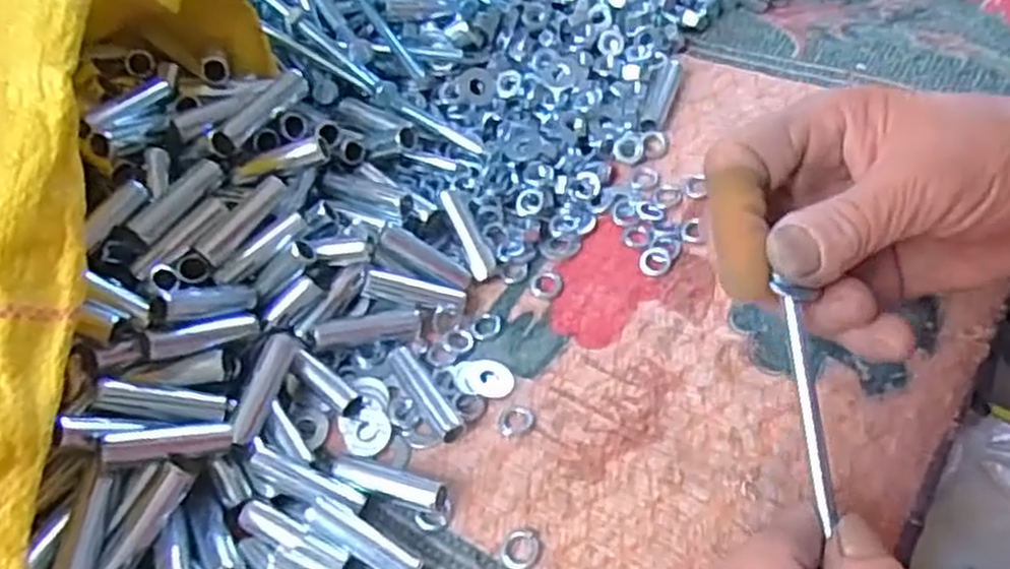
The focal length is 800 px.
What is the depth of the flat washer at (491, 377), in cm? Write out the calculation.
Edges: (462, 379), (515, 379)
Actual size ≈ 2.1 cm
Size in the image = 515 - 462 = 53 px
Distance from the camera = focal length × actual size / size in the image = 800 × 2.1 / 53 = 31.7 cm
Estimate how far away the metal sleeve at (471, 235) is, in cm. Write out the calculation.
Edges: (449, 189), (488, 278)
Actual size ≈ 4.2 cm
Size in the image = √((488 - 449)² + (278 - 189)²) = 97 px
Distance from the camera = focal length × actual size / size in the image = 800 × 4.2 / 97 = 34.6 cm
